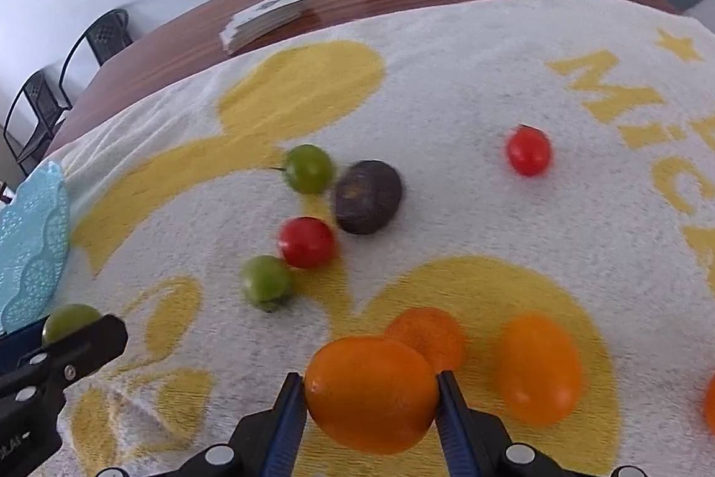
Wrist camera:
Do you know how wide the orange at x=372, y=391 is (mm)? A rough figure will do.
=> 38 mm, roughly.
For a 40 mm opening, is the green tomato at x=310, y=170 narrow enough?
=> yes
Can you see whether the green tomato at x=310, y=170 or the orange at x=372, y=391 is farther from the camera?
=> My answer is the green tomato.
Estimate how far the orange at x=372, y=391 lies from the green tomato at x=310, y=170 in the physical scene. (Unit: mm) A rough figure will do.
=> I'd say 148 mm.
